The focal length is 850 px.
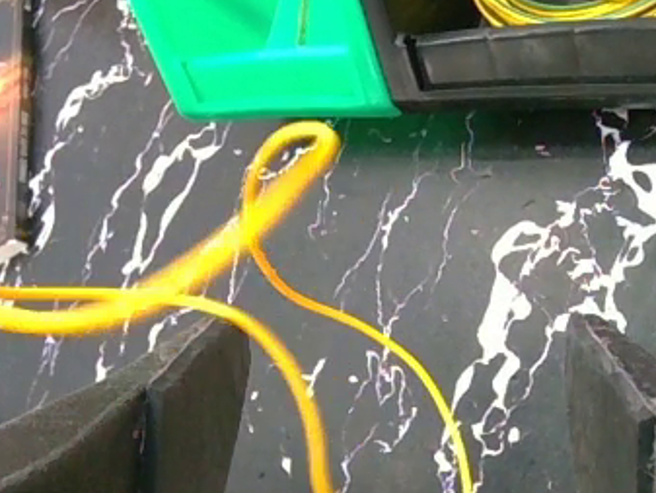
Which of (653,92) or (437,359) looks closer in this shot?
(653,92)

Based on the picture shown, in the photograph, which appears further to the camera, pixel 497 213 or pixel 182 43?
pixel 182 43

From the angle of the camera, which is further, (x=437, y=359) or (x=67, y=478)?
(x=437, y=359)

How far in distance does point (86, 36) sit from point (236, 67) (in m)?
0.22

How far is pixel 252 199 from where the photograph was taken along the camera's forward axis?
0.39 m

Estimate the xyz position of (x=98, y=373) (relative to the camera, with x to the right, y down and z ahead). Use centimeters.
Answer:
(-10.9, 6.1, 42.5)

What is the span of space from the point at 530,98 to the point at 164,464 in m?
0.20

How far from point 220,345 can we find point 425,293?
0.615ft

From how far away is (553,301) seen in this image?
0.920 feet

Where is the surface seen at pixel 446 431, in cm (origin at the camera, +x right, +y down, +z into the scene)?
(4.2, 6.4, 29.1)

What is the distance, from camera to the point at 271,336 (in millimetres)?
359

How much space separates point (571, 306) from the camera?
275mm

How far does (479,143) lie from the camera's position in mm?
320

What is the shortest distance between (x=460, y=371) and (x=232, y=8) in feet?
0.67

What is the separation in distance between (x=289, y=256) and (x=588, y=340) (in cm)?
24.9

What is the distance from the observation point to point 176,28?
373 millimetres

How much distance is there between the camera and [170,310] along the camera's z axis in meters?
0.41

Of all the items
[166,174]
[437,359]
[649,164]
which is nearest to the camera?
[649,164]

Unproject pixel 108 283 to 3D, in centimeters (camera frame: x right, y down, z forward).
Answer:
(-10.8, 1.8, 44.1)

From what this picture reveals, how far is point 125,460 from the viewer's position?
96mm

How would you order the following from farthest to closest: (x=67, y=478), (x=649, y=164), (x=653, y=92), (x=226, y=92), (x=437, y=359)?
(x=226, y=92) > (x=437, y=359) > (x=649, y=164) > (x=653, y=92) > (x=67, y=478)

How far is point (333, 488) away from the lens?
31.5 centimetres

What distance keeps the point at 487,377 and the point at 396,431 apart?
0.134ft
